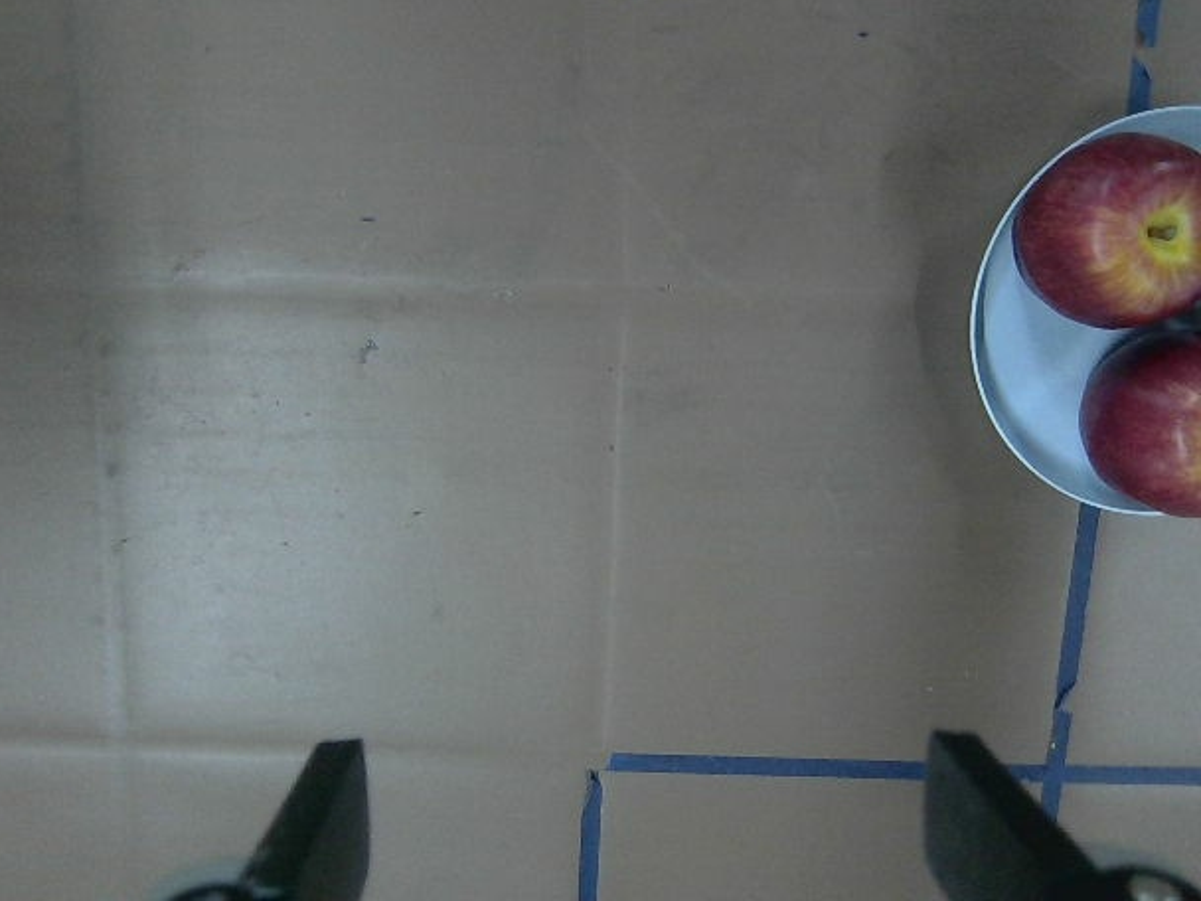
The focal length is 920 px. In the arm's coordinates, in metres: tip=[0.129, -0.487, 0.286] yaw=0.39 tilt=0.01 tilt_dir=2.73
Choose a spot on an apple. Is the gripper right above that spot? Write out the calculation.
Apple: pixel (1107, 228)
Spot straight below the gripper: (603, 484)
Gap right in the image: about 0.195 m
Gap up in the image: about 0.109 m
Image right, in the arm's axes = (cos(yaw), sin(yaw)) = (cos(0.39), sin(0.39)) = (0.925, 0.380)
Image up, in the arm's axes = (-sin(yaw), cos(yaw)) = (-0.380, 0.925)
Move = gap right * image right + gap up * image up = 0.195 * (0.925, 0.380) + 0.109 * (-0.380, 0.925) = (0.139, 0.175) m
New position = tip + move = (0.129, -0.487) + (0.139, 0.175) = (0.268, -0.312) m
Length of the move = sqrt(0.139^2 + 0.175^2) = 0.223 m
Lined up (within 0.02 m)? 0.223 >= 0.02, so no
